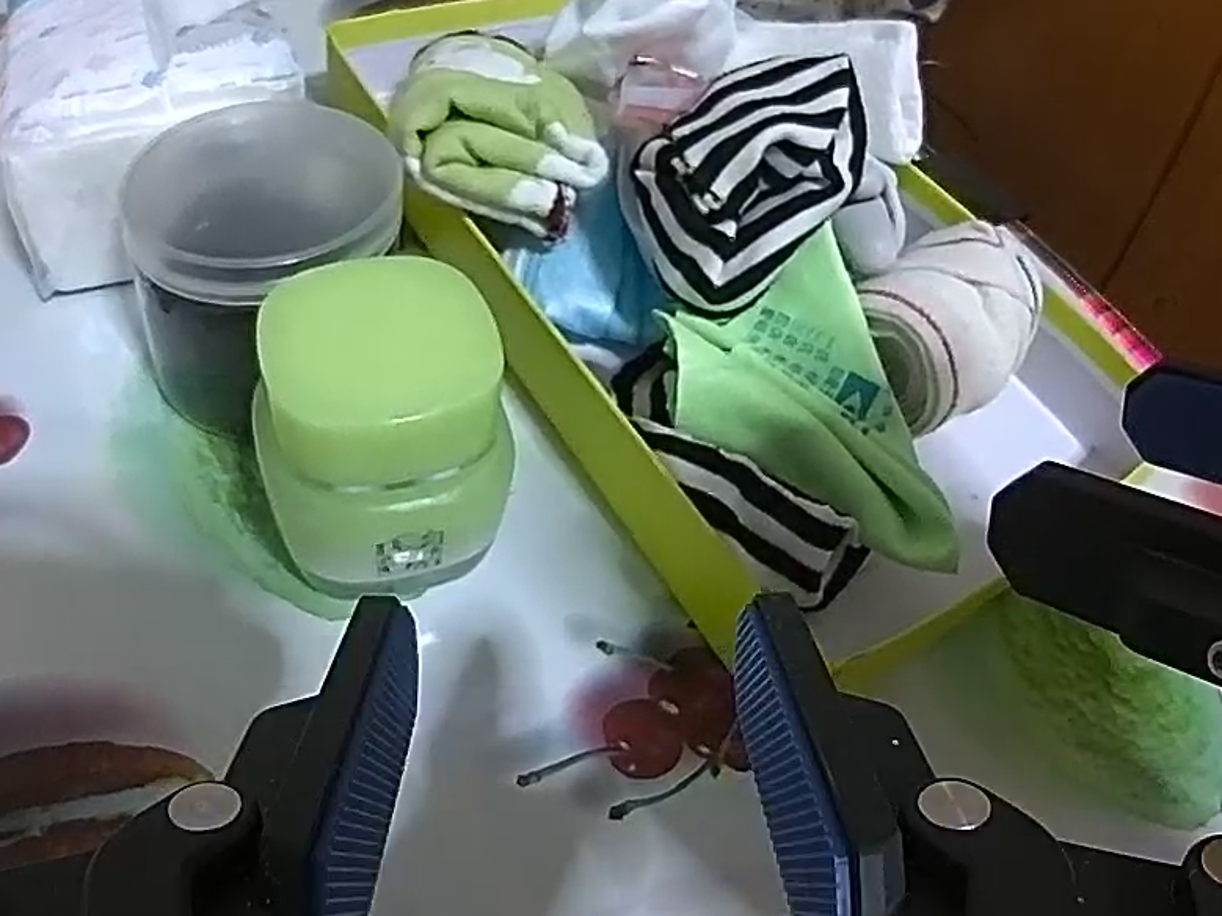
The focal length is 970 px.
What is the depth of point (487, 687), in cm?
20.2
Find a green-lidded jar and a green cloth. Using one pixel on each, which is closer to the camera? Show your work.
Green-lidded jar: at (386, 421), depth ≈ 17.3 cm
Green cloth: at (810, 405), depth ≈ 21.3 cm
Compare the depths: 17.3 < 21.3
Closer: green-lidded jar
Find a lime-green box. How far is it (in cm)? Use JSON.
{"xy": [574, 389], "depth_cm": 23.0}
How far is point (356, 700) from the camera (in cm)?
9.4
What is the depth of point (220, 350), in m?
0.21
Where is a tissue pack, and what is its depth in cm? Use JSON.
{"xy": [135, 91], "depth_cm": 23.3}
